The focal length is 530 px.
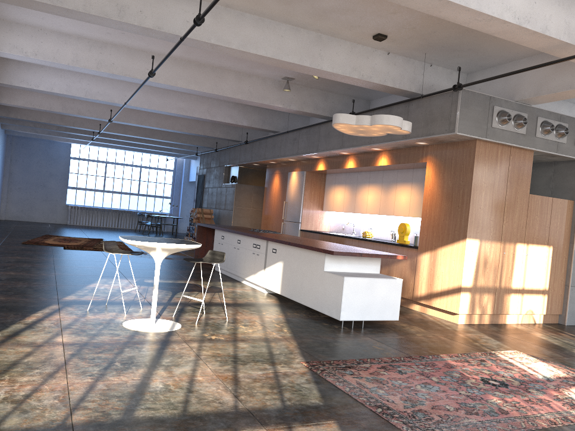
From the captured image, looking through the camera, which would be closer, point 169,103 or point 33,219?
point 169,103

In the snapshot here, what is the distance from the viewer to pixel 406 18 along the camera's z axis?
6631 millimetres

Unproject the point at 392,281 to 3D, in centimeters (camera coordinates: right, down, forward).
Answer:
(137, 87, 680)

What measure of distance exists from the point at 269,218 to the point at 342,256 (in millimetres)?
7410

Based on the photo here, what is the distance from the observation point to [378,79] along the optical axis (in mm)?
7935

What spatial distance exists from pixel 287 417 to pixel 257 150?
11.2m

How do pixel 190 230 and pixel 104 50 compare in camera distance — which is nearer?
pixel 104 50

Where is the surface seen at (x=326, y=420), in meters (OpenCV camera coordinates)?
(0.26, 1.38, 3.51)

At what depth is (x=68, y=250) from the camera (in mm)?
12789

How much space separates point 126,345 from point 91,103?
36.3ft

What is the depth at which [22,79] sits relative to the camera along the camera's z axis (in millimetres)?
11200

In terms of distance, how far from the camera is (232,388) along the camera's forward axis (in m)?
4.00

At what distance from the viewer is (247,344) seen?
5385 millimetres

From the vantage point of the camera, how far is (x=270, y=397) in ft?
12.7

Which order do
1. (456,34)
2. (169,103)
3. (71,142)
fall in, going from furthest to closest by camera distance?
(71,142), (169,103), (456,34)

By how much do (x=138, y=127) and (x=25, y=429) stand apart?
51.3 ft

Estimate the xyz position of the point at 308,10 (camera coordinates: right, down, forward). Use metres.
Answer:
(0.26, -2.60, 6.74)

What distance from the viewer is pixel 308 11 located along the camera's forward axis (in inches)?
266

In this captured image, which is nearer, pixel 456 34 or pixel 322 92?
pixel 456 34

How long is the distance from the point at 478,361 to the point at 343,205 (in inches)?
268

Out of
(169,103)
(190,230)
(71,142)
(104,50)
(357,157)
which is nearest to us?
(104,50)

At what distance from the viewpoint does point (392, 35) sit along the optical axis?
7.26m

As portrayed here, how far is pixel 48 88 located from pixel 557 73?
9762 mm
